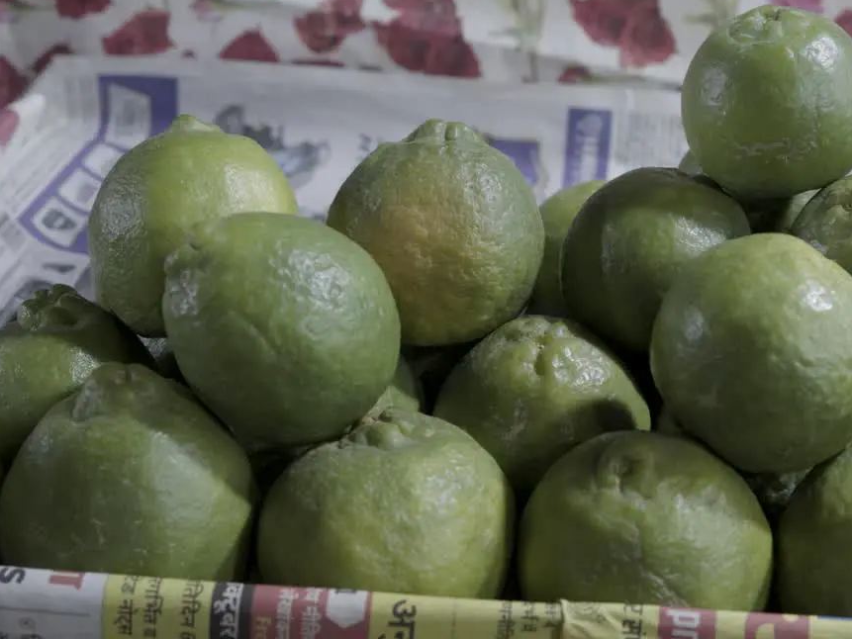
The distance from the camera to the green citrus fruit located at x=128, y=485 is 0.49 meters.
Seen from the camera, point x=294, y=315 lies at a depth of 0.51 meters.
From where the picture was taken, point x=327, y=381 is about 0.51 meters away.
The camera depth at point x=775, y=102 is 0.58 meters.
Point x=320, y=281 is at a depth of 0.51 meters.
